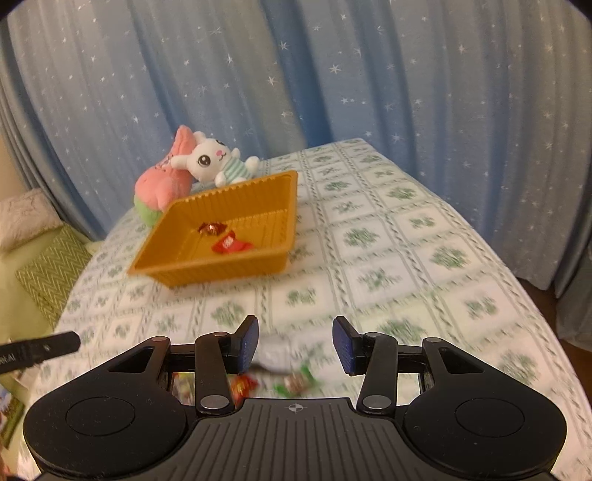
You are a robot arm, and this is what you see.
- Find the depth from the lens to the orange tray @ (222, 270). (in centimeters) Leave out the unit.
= 37.5
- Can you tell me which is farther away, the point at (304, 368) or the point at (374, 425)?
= point at (304, 368)
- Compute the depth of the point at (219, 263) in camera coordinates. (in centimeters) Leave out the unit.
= 34.4
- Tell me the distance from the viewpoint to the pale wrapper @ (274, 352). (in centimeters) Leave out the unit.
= 29.0
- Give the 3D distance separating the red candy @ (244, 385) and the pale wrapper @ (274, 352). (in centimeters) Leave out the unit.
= 5.3
